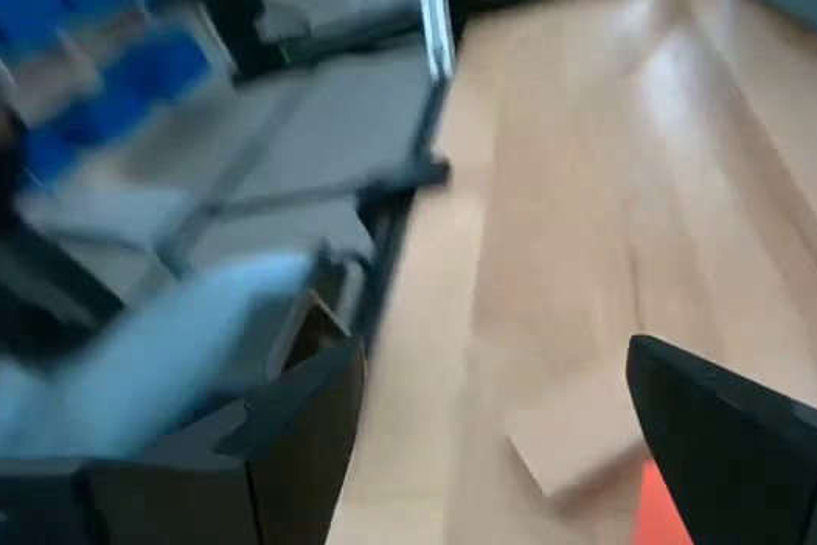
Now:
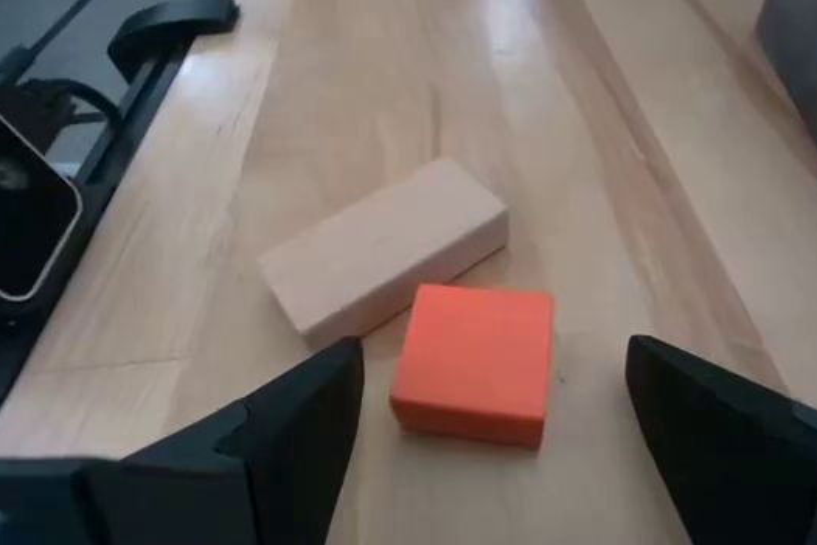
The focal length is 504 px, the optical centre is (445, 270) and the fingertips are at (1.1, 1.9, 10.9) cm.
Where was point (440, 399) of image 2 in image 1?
out of view
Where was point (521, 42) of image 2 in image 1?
[709, 193]
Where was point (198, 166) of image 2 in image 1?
[435, 322]
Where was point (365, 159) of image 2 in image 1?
[575, 320]
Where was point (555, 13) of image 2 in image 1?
[741, 157]
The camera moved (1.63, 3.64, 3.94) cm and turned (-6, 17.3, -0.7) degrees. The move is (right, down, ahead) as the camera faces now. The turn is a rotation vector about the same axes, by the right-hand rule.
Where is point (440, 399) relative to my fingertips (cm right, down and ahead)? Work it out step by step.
In image 1: out of view, so can't triangulate
Depth by eye ≈ 10.1 cm
Right of the camera = (x - centre x) * depth / focal length = (440 - 445) * 10.1 / 504 = -0.1 cm
Down from the camera = (y - centre y) * depth / focal length = (399 - 270) * 10.1 / 504 = 2.6 cm
Offset = (right, down, depth) - fingertips = (-0.1, 2.6, 10.1) - (1.1, 1.9, 10.9) = (-1.2, 0.7, -0.8) cm
Between the fingers? yes
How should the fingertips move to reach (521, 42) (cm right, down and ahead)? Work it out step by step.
In image 1: (709, 193)
Lens distortion: small
Without the rotation = (709, 193) rotated by (6, -17.3, 0.7) degrees = (541, 150)
Disparity in y = 150 - 42 = 108 px
Pixels from centre = 150 - 270 = -120 px
Depth = (focal length * move down - pixels from centre * move ahead) / disparity = (504 * 3.64 - (-120) * 3.94) / 108 = (1834.56 - (-472.8)) / 108 = 2307.36 / 108 = 21.4 cm
Right of the camera = (x - centre x) * depth / focal length = (521 - 445) * 21.4 / 504 = 3.2 cm
Down from the camera = (y - centre y) * depth / focal length = (42 - 270) * 21.4 / 504 = -9.7 cm
Offset = (right, down, depth) - fingertips = (3.2, -9.7, 21.4) - (1.1, 1.9, 10.9) = (2.1, -11.6, 10.5) cm
Between the fingers? no
